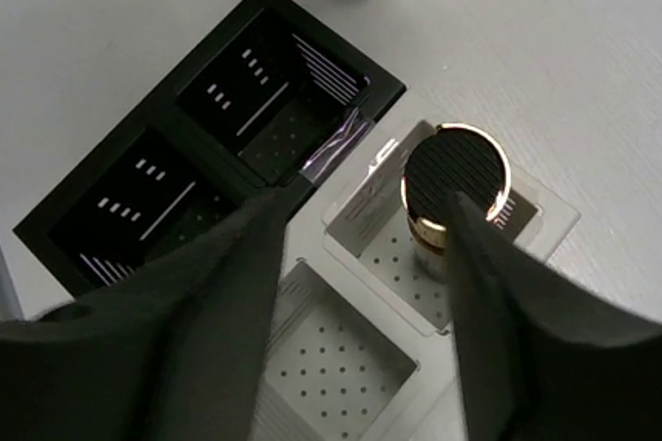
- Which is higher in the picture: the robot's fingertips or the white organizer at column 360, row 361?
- the robot's fingertips
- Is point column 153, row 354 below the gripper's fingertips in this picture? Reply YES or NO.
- YES
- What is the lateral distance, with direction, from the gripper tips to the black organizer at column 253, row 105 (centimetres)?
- 8.4 centimetres left
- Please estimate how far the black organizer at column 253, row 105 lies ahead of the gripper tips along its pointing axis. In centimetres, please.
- 18.7 centimetres
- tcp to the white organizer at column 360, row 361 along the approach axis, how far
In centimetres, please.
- 4.6 centimetres
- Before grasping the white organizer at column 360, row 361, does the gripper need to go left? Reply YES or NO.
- YES
